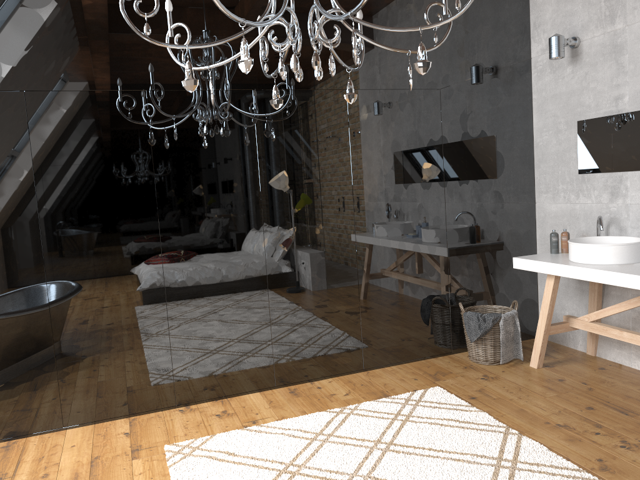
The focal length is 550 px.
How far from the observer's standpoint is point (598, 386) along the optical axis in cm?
344

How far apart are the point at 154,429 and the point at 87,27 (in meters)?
2.38

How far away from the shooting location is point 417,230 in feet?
13.4

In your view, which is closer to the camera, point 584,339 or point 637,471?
point 637,471

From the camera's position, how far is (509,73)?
4.26 m

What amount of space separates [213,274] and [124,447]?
1.13 metres

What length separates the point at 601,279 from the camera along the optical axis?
3.19 meters

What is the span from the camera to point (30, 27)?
3125mm

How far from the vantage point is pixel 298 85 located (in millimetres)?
3689

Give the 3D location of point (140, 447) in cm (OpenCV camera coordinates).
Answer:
(-98, 113, 304)

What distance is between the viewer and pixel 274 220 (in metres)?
3.69

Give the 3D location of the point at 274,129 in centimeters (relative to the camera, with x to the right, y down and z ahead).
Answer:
(-30, -73, 365)

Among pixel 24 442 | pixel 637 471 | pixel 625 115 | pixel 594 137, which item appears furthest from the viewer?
pixel 594 137

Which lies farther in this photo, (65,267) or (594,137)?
(594,137)

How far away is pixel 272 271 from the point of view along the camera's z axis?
146 inches

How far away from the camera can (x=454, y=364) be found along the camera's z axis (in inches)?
158

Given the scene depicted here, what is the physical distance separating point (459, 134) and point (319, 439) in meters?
2.44

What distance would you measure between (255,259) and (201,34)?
1463mm

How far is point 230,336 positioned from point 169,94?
5.21 feet

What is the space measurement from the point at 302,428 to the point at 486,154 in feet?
8.11

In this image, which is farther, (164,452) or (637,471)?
(164,452)

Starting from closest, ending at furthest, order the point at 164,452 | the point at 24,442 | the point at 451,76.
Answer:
the point at 164,452
the point at 24,442
the point at 451,76

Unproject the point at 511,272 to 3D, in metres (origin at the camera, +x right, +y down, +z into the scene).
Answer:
(1.52, 0.26, 4.40)
